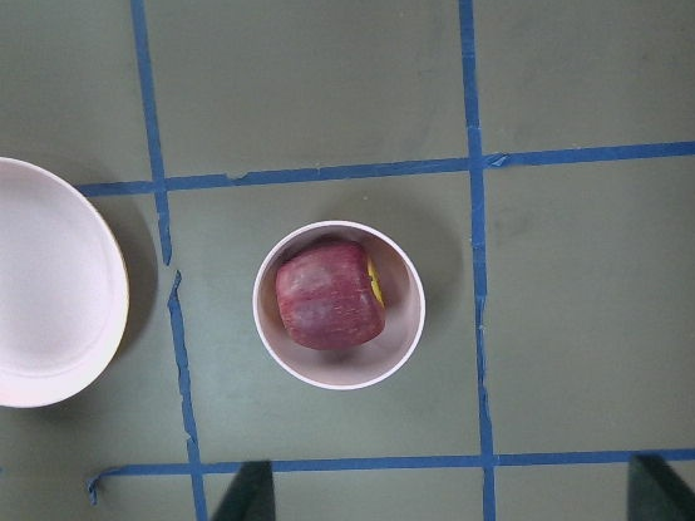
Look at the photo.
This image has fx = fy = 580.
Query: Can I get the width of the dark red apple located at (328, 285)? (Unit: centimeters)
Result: 6.9 cm.
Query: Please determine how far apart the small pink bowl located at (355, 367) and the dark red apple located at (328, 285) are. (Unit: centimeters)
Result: 7.7 cm.
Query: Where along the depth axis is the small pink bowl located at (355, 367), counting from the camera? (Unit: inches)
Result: 16.9 in.
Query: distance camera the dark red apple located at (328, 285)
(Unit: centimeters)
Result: 38.7 cm.
